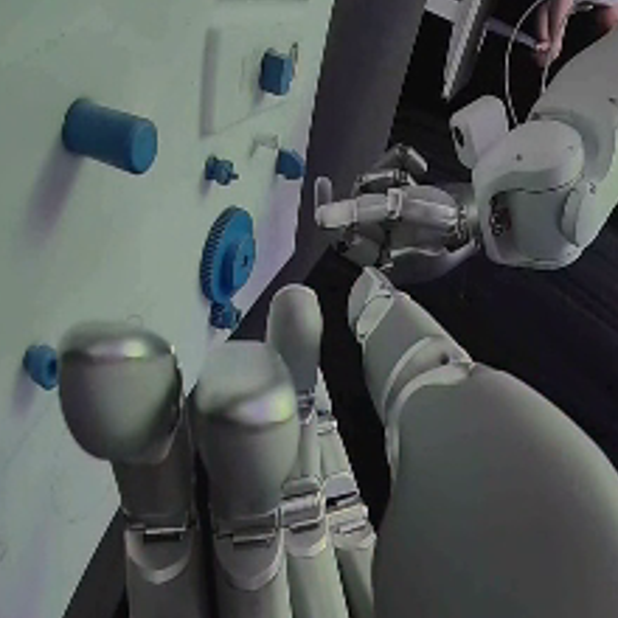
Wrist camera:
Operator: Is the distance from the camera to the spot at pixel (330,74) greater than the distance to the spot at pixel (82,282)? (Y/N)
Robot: Y
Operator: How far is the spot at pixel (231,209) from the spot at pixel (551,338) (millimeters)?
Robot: Measured in 3D, the distance from the spot at pixel (231,209) to the spot at pixel (551,338) is 1311 mm.
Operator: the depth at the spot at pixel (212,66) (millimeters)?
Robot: From the viewpoint of this photo, the spot at pixel (212,66) is 210 mm away.
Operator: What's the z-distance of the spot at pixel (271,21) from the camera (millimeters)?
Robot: Looking through the camera, the spot at pixel (271,21) is about 241 mm away.
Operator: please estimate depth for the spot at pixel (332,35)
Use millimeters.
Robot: The spot at pixel (332,35) has a depth from the camera of 346 mm.
